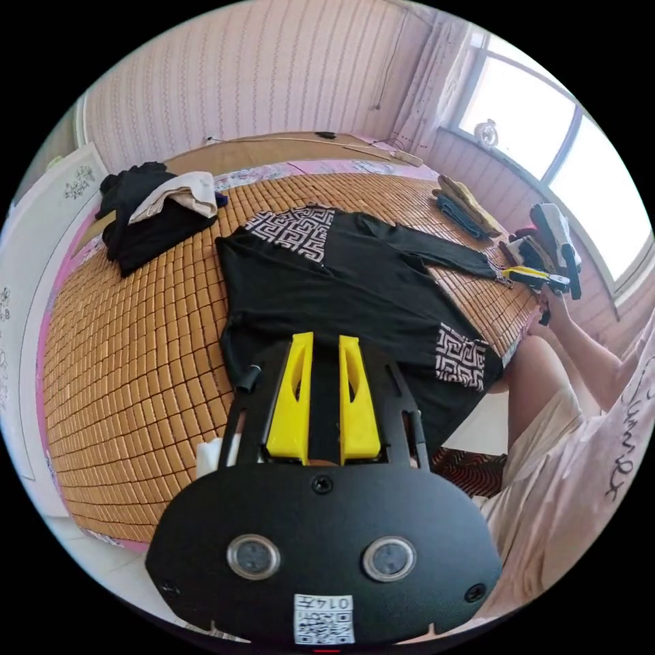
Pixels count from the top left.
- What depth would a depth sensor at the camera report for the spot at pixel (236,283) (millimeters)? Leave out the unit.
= 322
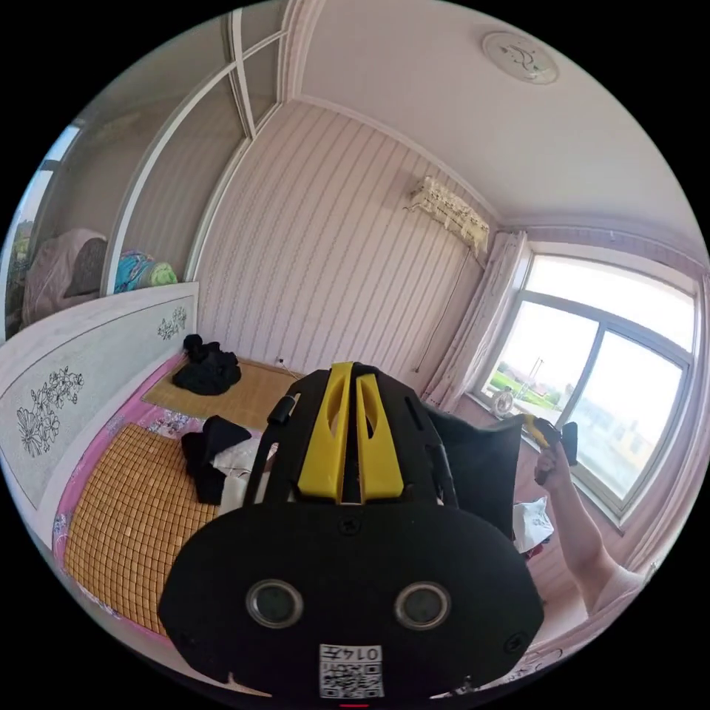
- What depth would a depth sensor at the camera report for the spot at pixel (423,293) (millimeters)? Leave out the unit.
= 2061
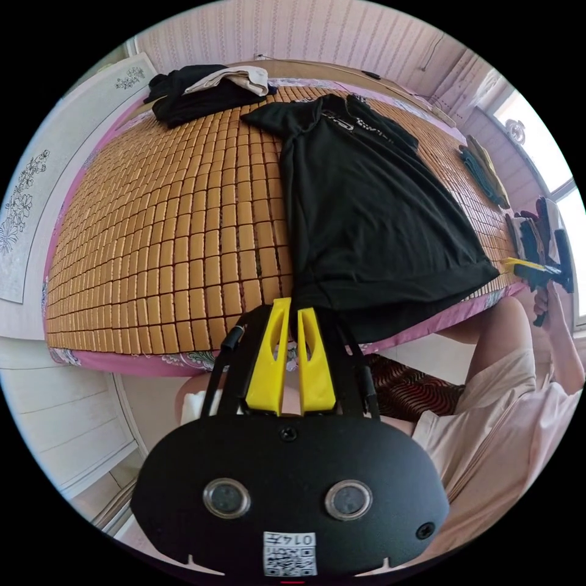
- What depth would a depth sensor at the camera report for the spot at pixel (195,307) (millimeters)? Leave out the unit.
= 207
